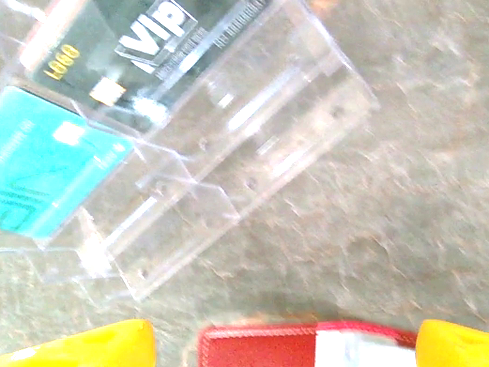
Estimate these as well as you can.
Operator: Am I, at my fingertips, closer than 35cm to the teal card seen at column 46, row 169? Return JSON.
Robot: {"answer": true}
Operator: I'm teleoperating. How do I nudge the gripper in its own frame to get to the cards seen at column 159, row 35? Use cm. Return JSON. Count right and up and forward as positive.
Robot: {"right_cm": -4.9, "up_cm": 6.8, "forward_cm": 8.8}
